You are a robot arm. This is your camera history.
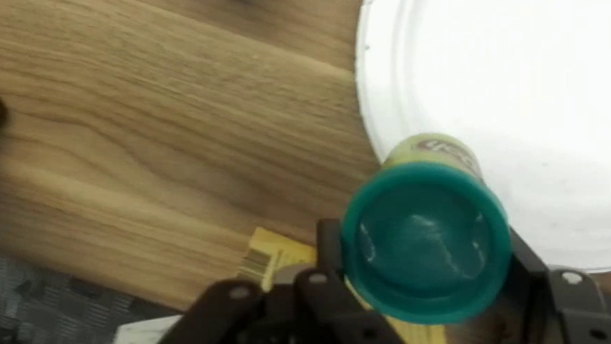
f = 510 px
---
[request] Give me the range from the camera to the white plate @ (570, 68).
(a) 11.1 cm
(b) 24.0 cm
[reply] b
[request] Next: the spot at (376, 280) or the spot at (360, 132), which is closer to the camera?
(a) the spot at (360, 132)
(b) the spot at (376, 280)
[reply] b
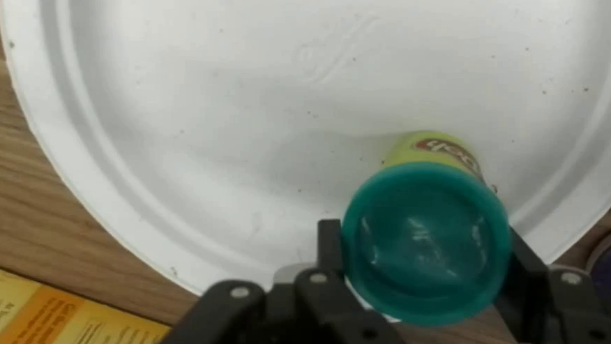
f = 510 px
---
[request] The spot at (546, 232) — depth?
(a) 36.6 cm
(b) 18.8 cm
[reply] b
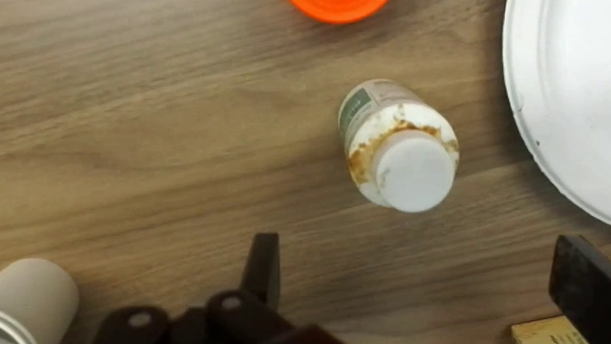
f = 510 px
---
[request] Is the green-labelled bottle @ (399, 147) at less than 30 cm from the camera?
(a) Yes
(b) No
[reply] a
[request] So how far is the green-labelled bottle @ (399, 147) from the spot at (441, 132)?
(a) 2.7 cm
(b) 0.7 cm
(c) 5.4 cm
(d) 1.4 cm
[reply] a
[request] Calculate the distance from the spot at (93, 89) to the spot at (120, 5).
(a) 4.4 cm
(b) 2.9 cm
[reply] a
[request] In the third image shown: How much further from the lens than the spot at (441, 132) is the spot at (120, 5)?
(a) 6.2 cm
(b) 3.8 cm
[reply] a
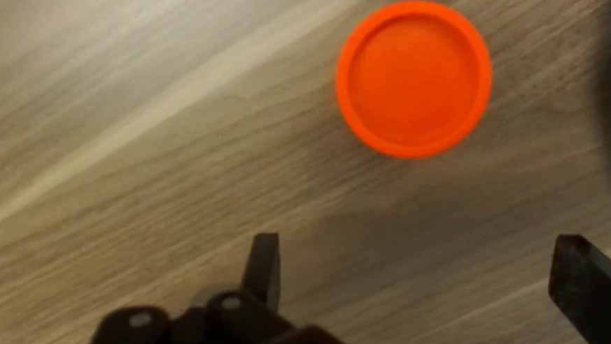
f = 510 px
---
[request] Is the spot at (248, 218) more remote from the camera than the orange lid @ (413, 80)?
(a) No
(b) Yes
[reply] b
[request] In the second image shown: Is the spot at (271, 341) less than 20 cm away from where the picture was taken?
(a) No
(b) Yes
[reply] b
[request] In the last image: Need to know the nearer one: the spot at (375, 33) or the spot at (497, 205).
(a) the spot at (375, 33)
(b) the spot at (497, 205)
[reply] a
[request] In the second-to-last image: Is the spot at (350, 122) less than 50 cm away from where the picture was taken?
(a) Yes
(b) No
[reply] a
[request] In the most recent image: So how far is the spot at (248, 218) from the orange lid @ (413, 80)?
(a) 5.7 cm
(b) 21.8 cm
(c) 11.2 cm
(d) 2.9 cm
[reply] c
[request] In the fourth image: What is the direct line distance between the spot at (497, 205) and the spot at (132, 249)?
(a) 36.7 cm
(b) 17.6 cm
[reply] b
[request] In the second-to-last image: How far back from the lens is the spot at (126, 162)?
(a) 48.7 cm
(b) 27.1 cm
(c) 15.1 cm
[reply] b
